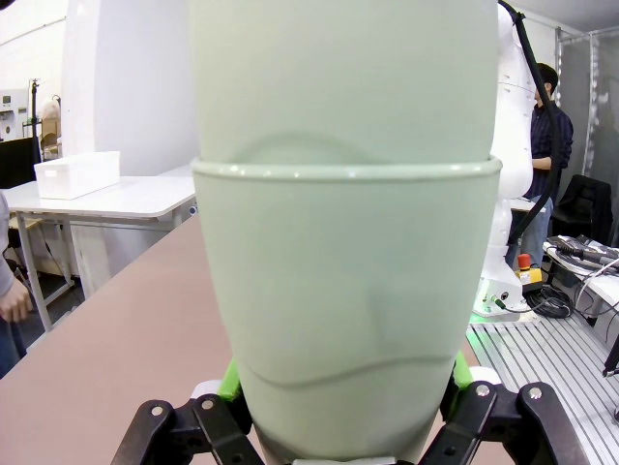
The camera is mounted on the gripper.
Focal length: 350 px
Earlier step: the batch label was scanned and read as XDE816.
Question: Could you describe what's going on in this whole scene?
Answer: Pale green cups, one nested in another, fill the middle of the view between the black and green fingers of a gripper, above a brownish table. Behind them is a workshop-like room with a white robot arm, a white table holding a white bin, and cables and equipment on the right. A person in dark clothing stands in the background, and part of another person shows at the left edge.

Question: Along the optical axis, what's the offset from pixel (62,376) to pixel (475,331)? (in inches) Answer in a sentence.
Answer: Seen from the camera, pixel (475,331) lies further off than pixel (62,376) by about 15.4 in.

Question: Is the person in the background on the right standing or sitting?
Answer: Standing

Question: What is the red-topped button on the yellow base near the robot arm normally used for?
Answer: It is normally used to stop a machine quickly in an emergency.

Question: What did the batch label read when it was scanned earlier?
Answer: XDE816

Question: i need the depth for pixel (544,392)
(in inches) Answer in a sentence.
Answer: Seen from the camera, pixel (544,392) lies at a depth of 3.2 in.

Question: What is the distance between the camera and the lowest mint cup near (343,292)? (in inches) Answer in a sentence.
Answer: The lowest mint cup near (343,292) appears at a camera distance of 2.7 in.

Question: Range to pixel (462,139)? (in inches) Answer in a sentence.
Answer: Pixel (462,139) appears at a camera distance of 2.4 in.

